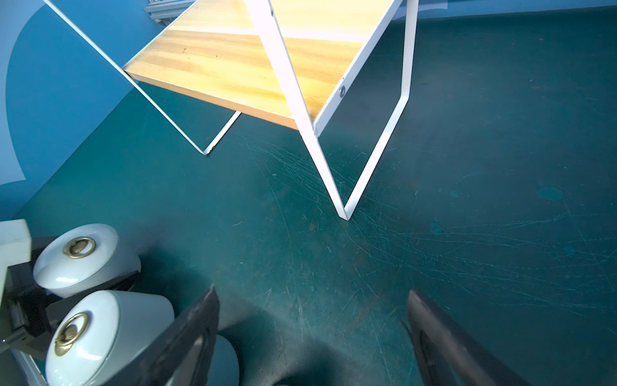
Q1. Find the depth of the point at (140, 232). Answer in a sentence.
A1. The point at (140, 232) has a depth from the camera of 0.358 m.

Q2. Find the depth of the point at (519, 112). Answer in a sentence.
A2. The point at (519, 112) has a depth from the camera of 0.273 m.

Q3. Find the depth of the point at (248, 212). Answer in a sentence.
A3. The point at (248, 212) has a depth from the camera of 0.317 m.

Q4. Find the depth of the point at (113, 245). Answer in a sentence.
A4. The point at (113, 245) has a depth from the camera of 0.271 m.

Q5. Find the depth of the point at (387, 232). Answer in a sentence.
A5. The point at (387, 232) has a depth from the camera of 0.251 m.

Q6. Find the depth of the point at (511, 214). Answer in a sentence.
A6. The point at (511, 214) has a depth from the camera of 0.225 m.

